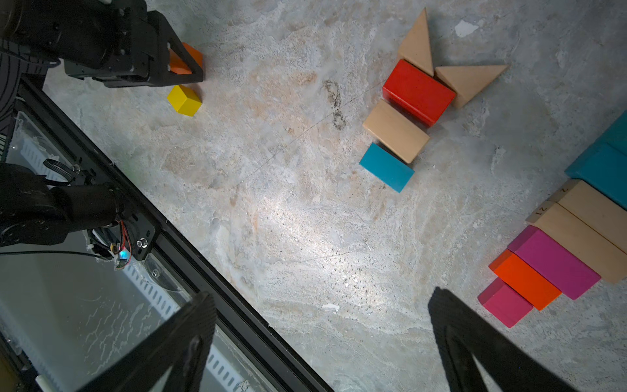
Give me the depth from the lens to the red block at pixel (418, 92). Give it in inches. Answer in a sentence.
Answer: From the lens, the red block at pixel (418, 92) is about 8.1 in away.
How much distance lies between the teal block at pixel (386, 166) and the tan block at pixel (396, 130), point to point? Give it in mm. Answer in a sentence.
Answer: Going straight from the teal block at pixel (386, 166) to the tan block at pixel (396, 130) covers 33 mm.
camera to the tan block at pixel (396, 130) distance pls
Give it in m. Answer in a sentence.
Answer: The distance between the lens and the tan block at pixel (396, 130) is 0.213 m.
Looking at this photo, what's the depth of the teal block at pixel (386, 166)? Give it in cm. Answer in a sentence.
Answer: From where the picture was taken, the teal block at pixel (386, 166) is about 22.4 cm away.
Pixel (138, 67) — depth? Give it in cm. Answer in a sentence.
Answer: Relative to the camera, pixel (138, 67) sits at a depth of 21.2 cm.
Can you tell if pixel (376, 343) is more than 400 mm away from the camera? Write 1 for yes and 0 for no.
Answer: 0
